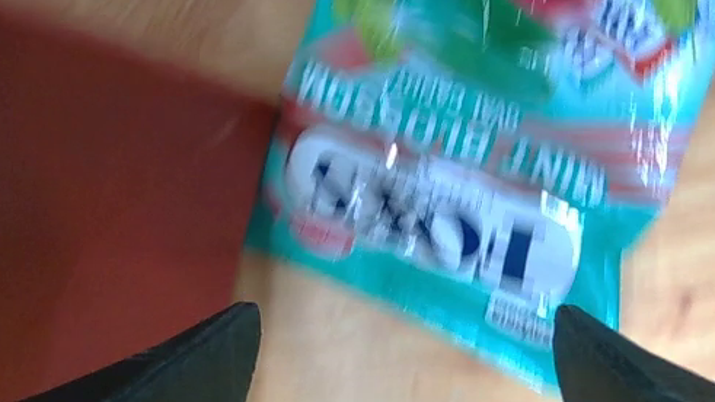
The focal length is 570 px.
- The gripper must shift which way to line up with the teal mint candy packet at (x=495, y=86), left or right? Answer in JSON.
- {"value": "right"}
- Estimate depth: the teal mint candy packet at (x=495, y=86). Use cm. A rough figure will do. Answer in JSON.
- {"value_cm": 15}
